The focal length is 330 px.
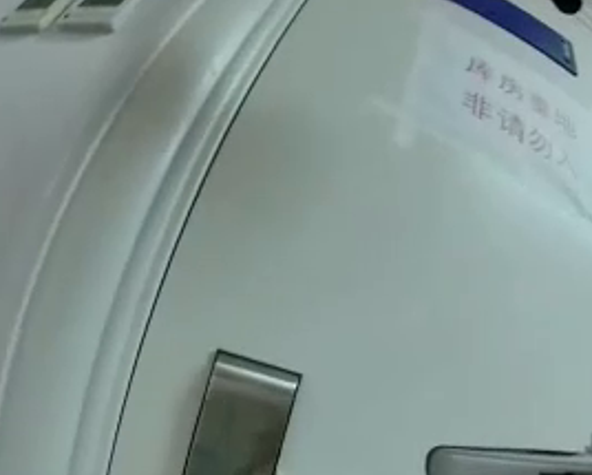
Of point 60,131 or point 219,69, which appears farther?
point 219,69

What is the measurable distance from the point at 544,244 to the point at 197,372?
1.230 feet

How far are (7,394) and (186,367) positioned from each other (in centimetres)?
14.5

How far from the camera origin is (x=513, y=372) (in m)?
0.26

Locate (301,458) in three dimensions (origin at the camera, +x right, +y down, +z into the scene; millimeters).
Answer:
(3, 164, 212)

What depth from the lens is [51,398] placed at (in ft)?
0.65

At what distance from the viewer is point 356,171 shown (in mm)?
319

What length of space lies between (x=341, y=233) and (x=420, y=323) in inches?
4.07

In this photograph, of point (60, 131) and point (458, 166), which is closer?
point (60, 131)

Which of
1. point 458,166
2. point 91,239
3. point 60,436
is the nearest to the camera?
point 60,436

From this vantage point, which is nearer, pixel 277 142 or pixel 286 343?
pixel 286 343

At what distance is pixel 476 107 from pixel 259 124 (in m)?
0.26

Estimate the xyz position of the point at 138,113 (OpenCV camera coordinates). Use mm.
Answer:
(-139, -117, 301)

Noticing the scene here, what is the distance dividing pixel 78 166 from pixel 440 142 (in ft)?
1.12

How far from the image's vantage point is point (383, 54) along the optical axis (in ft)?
1.30

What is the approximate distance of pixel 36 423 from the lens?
18.8 cm

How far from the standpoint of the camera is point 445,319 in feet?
0.89

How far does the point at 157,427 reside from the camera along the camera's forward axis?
207 millimetres

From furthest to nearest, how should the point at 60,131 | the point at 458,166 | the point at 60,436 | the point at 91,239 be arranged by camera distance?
the point at 458,166 → the point at 60,131 → the point at 91,239 → the point at 60,436

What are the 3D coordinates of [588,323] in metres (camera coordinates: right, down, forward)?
(0.333, 0.072, 0.296)

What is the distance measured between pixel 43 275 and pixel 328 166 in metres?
0.25

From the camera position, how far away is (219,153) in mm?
307

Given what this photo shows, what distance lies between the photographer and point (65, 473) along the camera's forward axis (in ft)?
0.59
